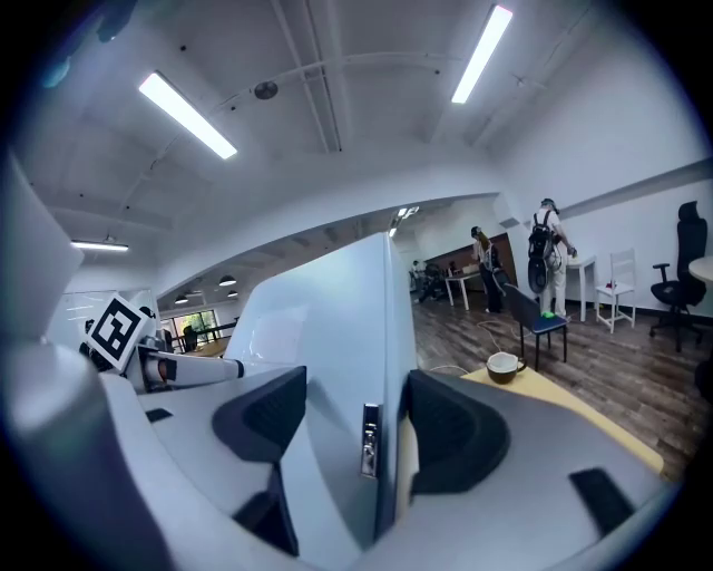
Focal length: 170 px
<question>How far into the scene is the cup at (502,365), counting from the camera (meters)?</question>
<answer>0.410 m</answer>
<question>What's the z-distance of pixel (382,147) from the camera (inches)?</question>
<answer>97.2 in</answer>
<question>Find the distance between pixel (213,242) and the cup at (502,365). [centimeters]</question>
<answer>417.8 cm</answer>
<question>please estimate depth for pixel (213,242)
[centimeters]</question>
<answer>264.6 cm</answer>
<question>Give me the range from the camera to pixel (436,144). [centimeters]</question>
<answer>242.9 cm</answer>
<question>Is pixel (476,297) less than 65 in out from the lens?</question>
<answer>no</answer>
